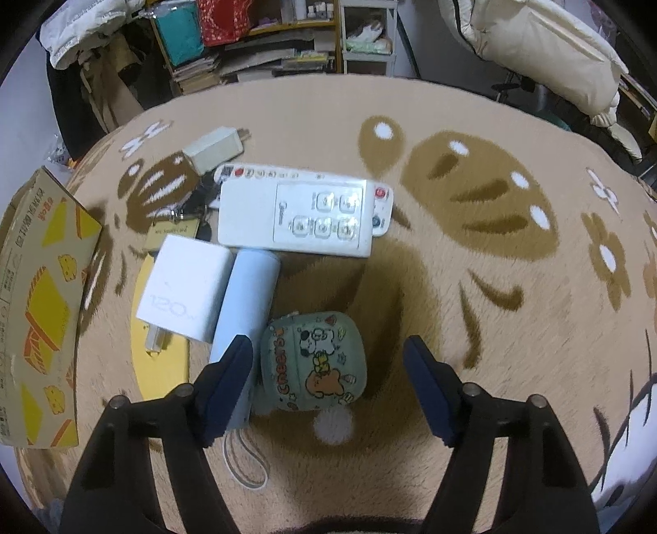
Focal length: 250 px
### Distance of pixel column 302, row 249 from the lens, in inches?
6.3

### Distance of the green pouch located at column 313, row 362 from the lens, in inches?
4.8

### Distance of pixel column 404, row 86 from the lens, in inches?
11.0

